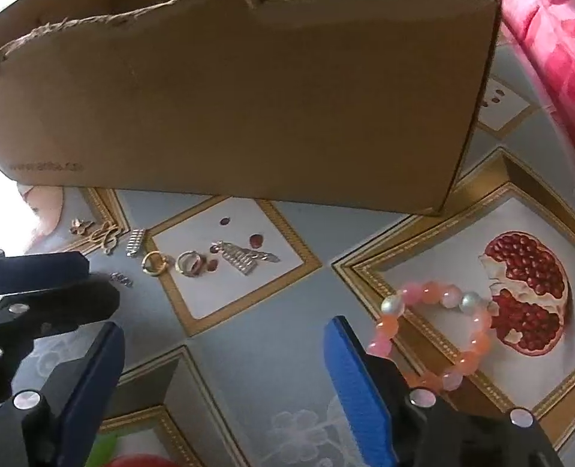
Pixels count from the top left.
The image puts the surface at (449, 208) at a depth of 7.1 in.
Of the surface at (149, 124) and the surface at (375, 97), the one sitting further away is the surface at (149, 124).
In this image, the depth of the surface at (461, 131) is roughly 5.3 in.
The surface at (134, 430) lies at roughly 5.1 in from the camera.
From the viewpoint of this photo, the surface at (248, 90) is 5.3 in away.
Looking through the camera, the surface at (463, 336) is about 5.7 in away.
